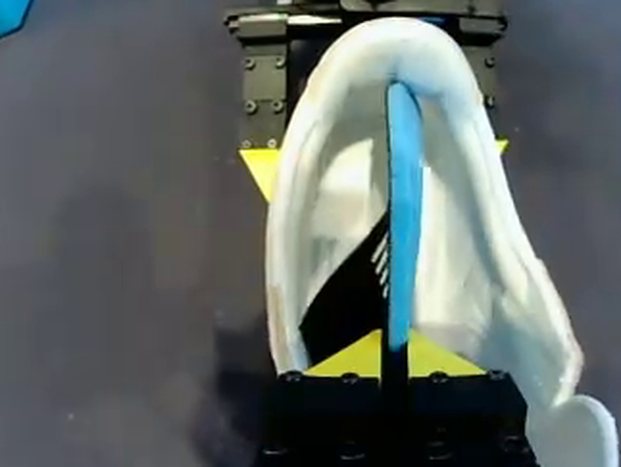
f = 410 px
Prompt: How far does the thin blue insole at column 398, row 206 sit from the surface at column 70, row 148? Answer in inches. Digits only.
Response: 9

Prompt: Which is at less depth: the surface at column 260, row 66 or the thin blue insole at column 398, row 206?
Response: thin blue insole at column 398, row 206

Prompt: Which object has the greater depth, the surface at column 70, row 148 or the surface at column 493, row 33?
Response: surface at column 70, row 148

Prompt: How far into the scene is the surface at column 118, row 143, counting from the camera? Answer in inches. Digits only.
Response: 9

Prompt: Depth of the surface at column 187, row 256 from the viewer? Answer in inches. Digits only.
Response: 9

